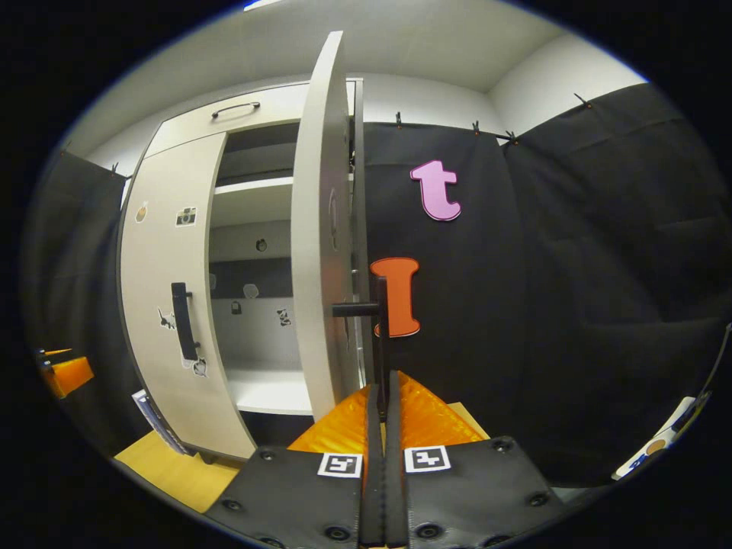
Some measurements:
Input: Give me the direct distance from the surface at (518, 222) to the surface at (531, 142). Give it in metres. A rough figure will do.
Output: 0.24 metres
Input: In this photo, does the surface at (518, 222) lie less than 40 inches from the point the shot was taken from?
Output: yes
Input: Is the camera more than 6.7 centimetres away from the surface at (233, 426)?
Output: yes
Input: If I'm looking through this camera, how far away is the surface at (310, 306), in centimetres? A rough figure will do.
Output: 10 centimetres
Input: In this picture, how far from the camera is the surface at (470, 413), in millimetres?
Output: 390 millimetres
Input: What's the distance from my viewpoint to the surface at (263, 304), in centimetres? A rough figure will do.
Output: 31 centimetres
